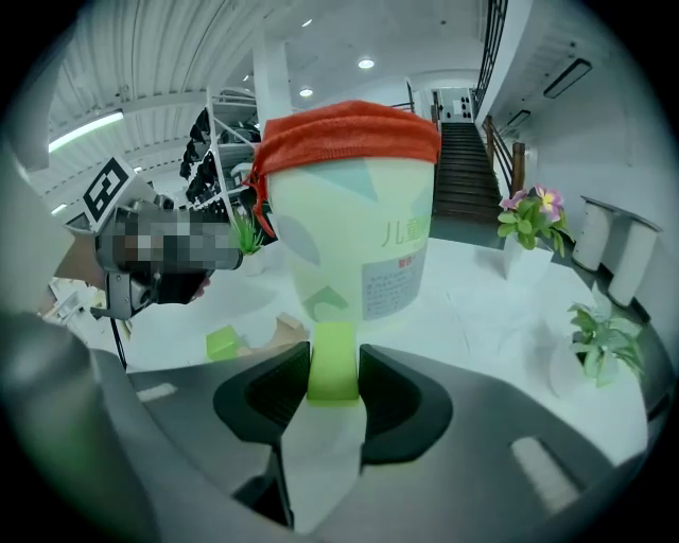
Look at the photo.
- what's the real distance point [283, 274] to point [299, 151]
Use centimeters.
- approx. 23.5 centimeters
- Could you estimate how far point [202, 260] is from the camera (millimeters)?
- approx. 121 millimeters
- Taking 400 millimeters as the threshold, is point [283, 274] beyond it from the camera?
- no
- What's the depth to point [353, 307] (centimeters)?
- approx. 14.3 centimeters
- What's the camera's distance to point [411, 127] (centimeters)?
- approx. 7.6 centimeters
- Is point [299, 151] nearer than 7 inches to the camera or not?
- yes
